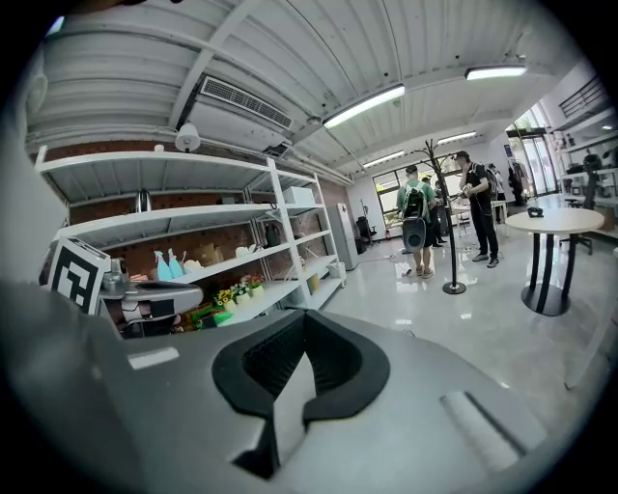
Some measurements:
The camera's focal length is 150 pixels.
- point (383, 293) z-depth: 177 centimeters
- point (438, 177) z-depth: 115 centimeters
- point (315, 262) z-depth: 210 centimeters
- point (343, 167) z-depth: 434 centimeters
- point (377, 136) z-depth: 279 centimeters
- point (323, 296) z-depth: 188 centimeters
